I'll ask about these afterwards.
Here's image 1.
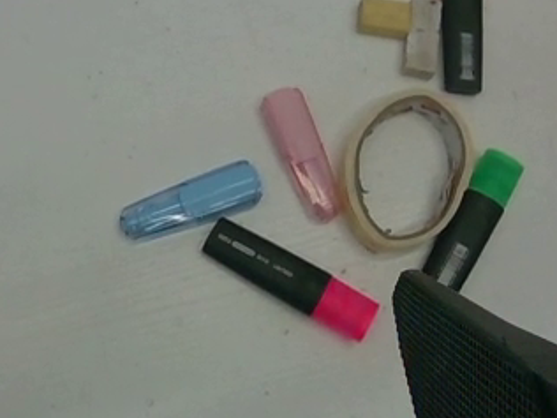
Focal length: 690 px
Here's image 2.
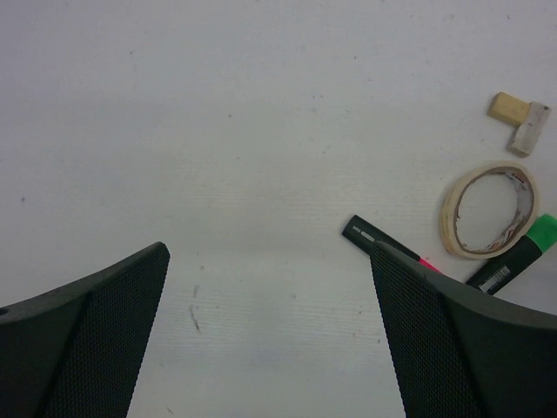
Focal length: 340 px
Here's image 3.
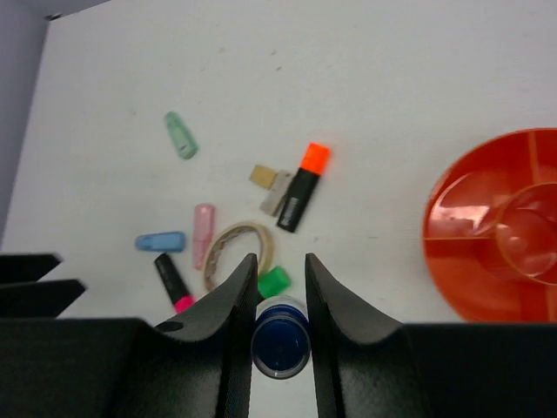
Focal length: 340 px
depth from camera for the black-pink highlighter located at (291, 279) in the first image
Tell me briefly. It's roughly 15.4 in from the lens.
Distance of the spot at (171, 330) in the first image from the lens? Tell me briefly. Depth: 15.2 in.
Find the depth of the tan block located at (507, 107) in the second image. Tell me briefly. Somewhere near 13.1 in.
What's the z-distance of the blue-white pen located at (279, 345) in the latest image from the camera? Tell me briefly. It's 4.3 in away.
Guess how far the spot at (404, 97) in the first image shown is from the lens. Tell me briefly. Approximately 17.0 in.
